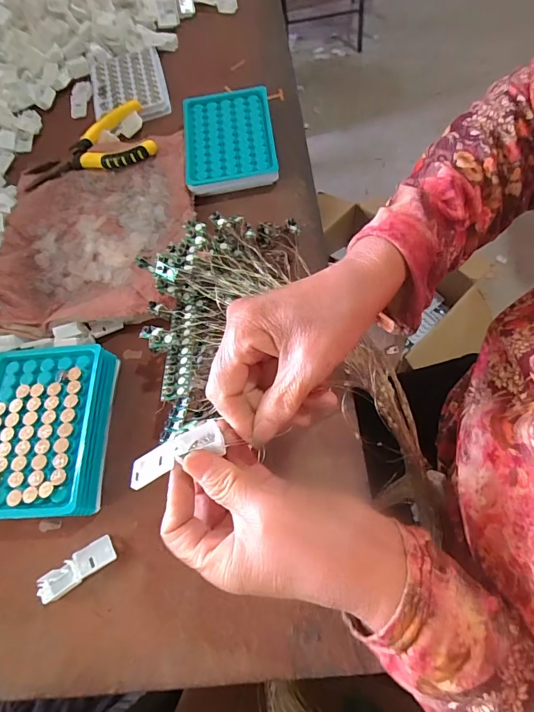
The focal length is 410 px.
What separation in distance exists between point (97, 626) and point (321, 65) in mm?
1838

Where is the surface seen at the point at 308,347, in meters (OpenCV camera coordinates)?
(0.021, -0.004, 0.211)

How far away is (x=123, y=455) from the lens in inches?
13.46

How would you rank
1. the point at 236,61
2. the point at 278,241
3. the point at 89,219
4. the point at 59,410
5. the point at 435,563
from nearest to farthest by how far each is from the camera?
the point at 435,563
the point at 59,410
the point at 278,241
the point at 89,219
the point at 236,61

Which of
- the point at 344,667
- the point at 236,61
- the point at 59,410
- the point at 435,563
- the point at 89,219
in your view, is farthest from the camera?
the point at 236,61

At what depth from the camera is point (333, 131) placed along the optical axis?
1.456 meters

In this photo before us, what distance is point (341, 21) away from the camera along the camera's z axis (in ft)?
5.130

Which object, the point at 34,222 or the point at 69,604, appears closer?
the point at 69,604

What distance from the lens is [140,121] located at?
0.485 meters

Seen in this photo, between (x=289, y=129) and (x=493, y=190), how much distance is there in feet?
0.875

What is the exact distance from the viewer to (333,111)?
1.479 meters

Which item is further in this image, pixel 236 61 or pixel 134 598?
pixel 236 61

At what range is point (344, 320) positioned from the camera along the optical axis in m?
0.218

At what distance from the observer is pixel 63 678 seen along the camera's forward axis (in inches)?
11.08

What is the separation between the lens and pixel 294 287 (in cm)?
22.6

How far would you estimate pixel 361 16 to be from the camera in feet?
5.144

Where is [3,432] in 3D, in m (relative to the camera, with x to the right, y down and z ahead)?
(-0.205, 0.060, 0.322)

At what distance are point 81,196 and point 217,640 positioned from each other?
437mm

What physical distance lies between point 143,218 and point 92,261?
2.63 inches

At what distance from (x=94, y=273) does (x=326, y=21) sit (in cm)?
170.0

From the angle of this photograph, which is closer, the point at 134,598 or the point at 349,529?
the point at 349,529

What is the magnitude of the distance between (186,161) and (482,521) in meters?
0.424

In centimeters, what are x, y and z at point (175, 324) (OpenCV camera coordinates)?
(-7.6, -2.6, 34.2)
